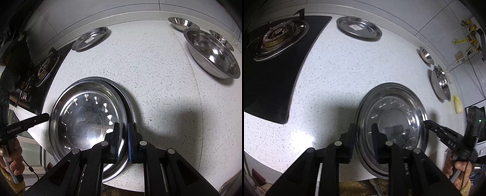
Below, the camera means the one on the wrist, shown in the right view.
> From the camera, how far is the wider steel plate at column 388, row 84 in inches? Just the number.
7.3
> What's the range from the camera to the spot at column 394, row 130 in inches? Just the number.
7.1
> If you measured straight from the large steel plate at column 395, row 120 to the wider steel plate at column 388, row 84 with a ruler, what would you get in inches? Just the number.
3.0
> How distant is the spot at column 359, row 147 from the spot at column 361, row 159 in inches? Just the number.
0.8
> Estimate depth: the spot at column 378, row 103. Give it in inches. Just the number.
7.1
